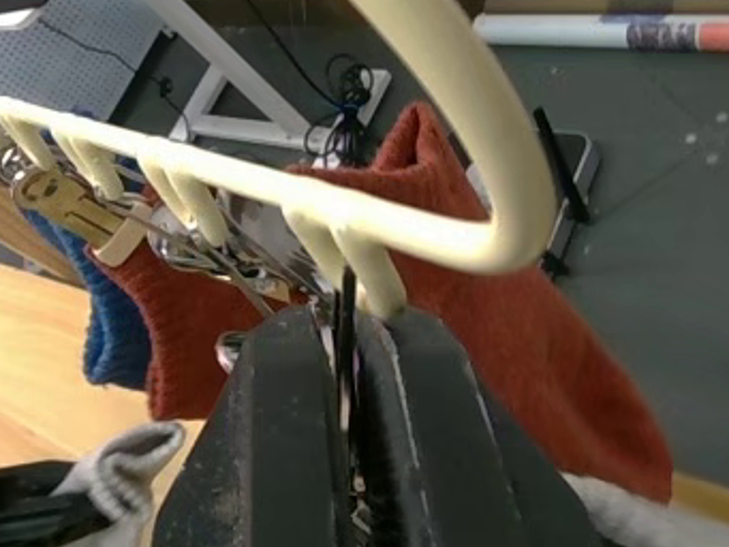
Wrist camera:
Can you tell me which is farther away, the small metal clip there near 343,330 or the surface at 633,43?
The surface at 633,43
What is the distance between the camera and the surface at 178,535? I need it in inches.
Around 2.6 inches
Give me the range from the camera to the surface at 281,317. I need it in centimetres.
Around 8.7 centimetres
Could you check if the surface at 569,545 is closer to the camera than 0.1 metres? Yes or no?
Yes
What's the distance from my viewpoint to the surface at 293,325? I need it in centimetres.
Around 8.6 centimetres
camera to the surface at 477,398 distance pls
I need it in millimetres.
Around 77 millimetres
